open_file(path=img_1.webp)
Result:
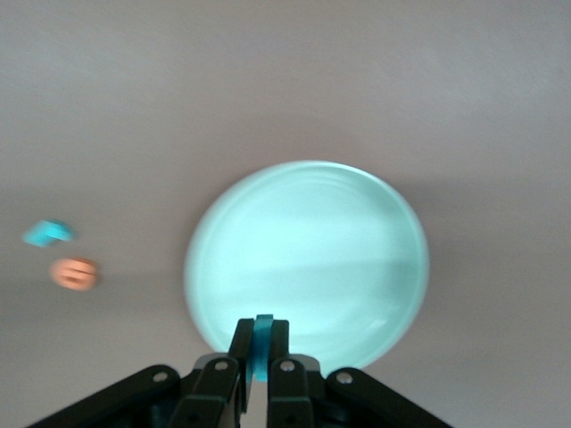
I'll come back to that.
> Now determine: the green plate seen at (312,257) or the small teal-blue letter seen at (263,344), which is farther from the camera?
It's the green plate.
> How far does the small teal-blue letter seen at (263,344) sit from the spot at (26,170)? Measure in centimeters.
roughly 24 cm
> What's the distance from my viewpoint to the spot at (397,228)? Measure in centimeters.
Roughly 30 cm.
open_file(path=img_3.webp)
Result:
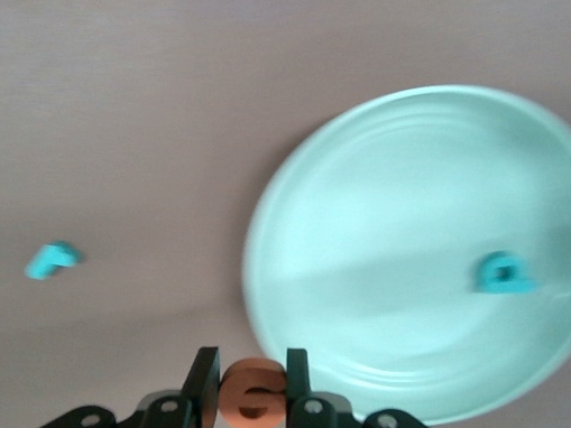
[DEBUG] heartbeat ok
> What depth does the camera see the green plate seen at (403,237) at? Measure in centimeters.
The green plate seen at (403,237) sits about 25 cm away.
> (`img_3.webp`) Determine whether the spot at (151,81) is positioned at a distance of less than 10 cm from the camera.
nope
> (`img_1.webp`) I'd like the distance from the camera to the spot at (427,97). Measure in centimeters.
Depth: 29 cm.
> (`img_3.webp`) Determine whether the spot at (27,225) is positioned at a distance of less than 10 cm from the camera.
nope
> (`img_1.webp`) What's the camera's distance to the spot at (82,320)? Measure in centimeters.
Roughly 30 cm.
